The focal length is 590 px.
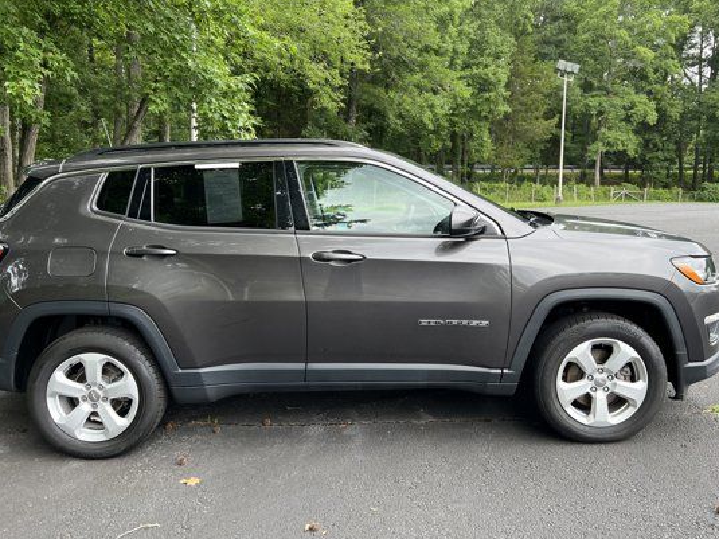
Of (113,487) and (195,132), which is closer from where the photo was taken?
(113,487)

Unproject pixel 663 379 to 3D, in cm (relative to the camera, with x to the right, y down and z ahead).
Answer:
(173, 63, 344)

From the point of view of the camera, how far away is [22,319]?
10.7ft

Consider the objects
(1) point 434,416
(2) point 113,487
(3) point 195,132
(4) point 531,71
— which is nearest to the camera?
(2) point 113,487

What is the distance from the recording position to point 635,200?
42187mm

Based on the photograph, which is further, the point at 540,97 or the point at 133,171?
the point at 540,97

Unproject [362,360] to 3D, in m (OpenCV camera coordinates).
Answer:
(0.01, 0.52, 3.38)

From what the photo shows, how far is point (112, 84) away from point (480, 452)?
1427 centimetres

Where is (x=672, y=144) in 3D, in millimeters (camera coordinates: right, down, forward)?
(26617, -10657, 50708)

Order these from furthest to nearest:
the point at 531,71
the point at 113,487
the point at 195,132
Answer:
the point at 531,71
the point at 195,132
the point at 113,487

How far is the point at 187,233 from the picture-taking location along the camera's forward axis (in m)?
3.28

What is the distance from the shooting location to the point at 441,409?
398 cm

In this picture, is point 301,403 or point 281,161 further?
point 301,403

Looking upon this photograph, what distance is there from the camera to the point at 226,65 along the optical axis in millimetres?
9745

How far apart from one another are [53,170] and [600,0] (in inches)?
1920

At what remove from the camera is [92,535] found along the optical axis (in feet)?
8.75

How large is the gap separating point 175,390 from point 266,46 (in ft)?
26.3

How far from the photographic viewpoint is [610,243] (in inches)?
135

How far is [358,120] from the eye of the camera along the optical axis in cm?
3390

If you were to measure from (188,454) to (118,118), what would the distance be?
1551 centimetres

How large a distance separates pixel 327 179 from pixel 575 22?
173 ft

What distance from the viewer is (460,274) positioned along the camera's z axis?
3.30 meters

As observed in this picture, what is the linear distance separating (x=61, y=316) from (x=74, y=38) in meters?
8.49
